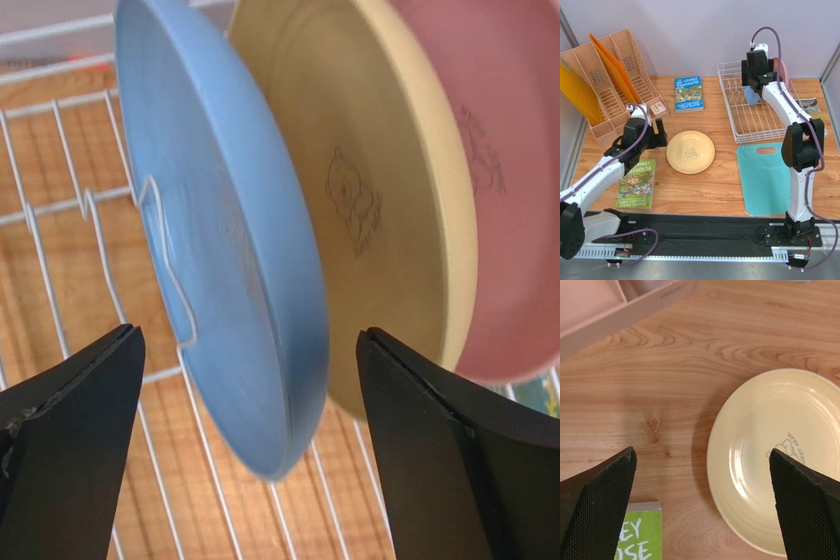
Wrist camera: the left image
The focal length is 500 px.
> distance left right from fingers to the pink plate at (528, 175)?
Best guess: 10.7 cm to the right.
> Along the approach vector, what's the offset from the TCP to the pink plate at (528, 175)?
The pink plate at (528, 175): 7.0 cm.
